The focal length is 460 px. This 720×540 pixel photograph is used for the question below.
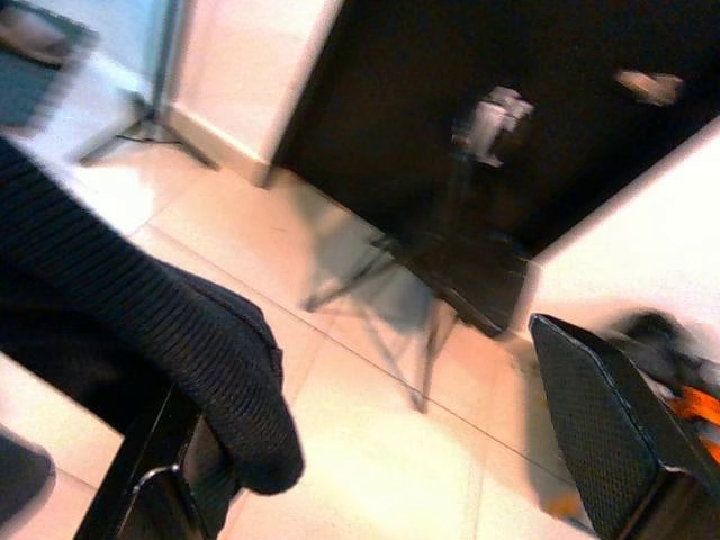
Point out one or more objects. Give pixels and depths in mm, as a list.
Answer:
- knit (215, 360): 71 mm

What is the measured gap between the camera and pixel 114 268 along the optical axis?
0.066 m

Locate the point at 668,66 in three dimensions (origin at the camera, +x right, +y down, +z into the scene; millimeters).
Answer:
(572, -368, 842)

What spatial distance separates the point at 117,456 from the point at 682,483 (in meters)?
0.083

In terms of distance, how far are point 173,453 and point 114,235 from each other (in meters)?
0.034

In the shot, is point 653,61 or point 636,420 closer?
point 636,420

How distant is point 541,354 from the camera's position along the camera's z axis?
10.5 centimetres

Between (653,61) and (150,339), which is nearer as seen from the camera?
(150,339)

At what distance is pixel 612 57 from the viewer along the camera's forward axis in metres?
0.860

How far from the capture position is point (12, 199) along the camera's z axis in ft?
0.212

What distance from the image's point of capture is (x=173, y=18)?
43.07 inches

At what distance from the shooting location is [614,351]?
87 mm

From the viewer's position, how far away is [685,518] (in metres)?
0.069

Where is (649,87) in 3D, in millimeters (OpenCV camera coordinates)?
(549, -338, 860)

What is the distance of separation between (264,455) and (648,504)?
0.062 metres

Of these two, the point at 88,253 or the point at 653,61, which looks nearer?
the point at 88,253

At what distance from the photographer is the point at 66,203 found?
6.4 centimetres
